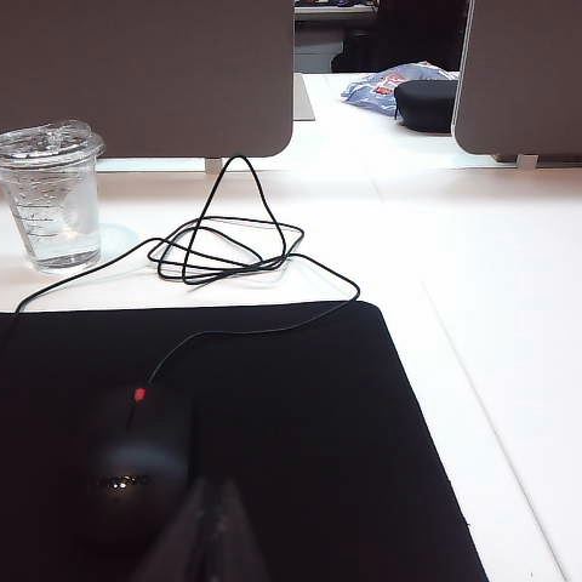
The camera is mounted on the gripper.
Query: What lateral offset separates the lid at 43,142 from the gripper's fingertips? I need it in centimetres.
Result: 18.2 to the left
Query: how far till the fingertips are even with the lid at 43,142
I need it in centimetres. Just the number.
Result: 38.0
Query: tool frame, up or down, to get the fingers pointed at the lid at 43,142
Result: down
